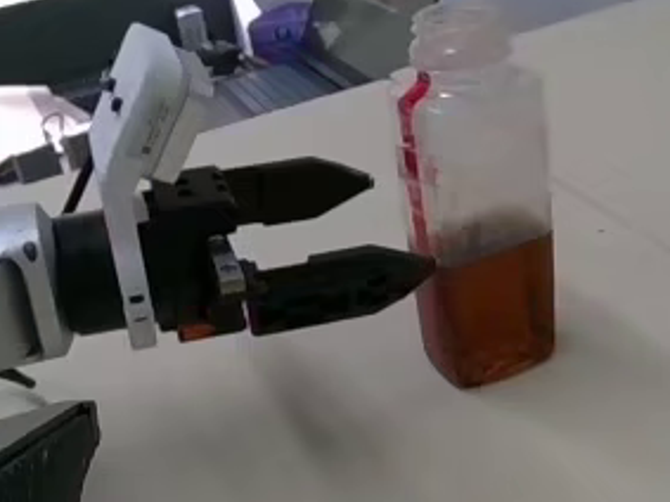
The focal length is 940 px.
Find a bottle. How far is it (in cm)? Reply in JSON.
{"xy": [474, 159], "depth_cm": 34.6}
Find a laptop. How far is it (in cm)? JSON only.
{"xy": [346, 34], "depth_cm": 118.4}
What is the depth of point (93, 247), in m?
0.337
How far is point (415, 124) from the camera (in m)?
0.347
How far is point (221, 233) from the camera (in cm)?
34.4
